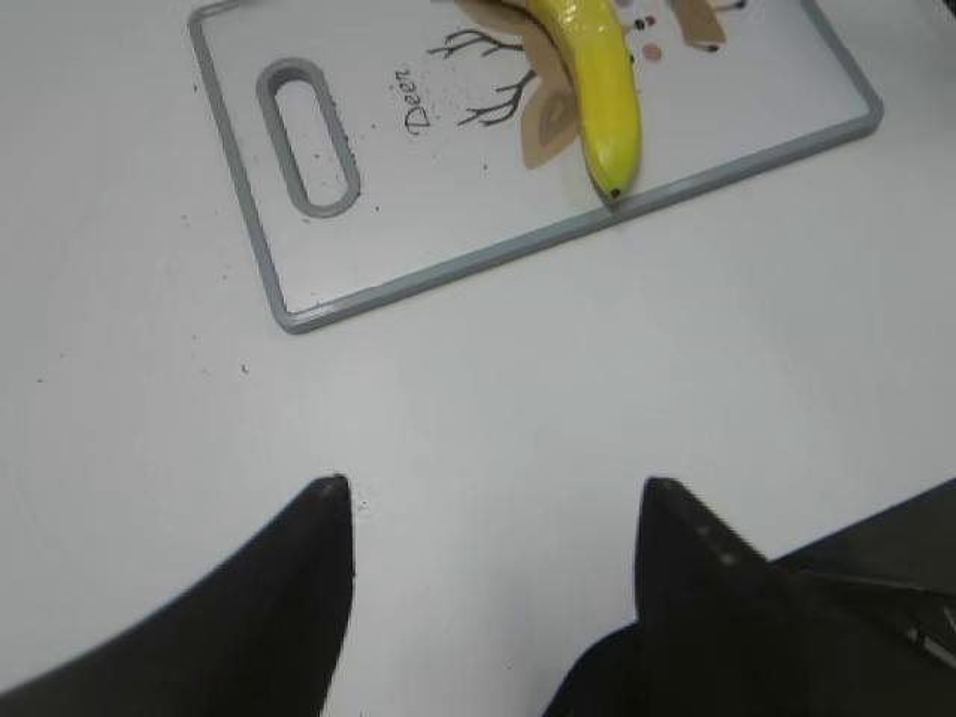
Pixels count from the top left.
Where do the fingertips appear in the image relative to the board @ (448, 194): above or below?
In the image, the fingertips are below the board @ (448, 194).

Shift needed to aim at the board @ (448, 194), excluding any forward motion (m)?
I'd say 0.023 metres left and 0.003 metres up.

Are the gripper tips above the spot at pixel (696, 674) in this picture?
Yes.

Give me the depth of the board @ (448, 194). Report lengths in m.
Roughly 0.413 metres.

